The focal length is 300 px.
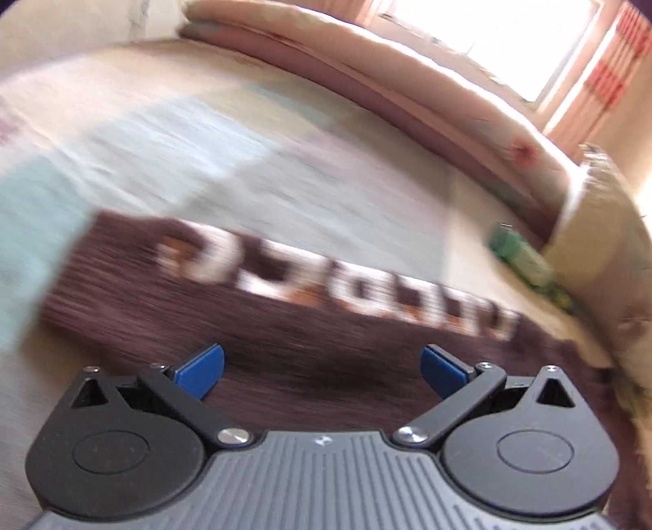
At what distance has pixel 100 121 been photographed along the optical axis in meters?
0.240

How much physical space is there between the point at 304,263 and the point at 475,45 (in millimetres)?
2470

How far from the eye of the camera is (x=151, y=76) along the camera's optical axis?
35.9 cm

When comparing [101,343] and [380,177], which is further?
[380,177]

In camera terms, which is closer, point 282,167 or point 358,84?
point 282,167

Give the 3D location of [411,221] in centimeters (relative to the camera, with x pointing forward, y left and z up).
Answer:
(34.8, -10.6, 6.4)

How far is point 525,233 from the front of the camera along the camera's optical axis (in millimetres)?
573

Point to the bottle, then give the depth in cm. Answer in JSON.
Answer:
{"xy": [525, 261], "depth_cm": 39.0}

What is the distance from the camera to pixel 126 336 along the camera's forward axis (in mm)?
126

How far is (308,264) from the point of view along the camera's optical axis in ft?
0.694

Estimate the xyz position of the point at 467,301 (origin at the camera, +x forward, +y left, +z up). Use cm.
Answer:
(26.3, -13.6, -2.5)

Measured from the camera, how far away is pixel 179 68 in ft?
1.364

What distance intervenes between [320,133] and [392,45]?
0.376 metres

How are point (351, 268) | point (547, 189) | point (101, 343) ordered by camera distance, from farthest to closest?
point (547, 189) → point (351, 268) → point (101, 343)

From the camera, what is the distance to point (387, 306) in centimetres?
21.6

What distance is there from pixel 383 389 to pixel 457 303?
128 millimetres

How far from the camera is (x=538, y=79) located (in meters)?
1.500

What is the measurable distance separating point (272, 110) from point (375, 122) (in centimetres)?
27.0
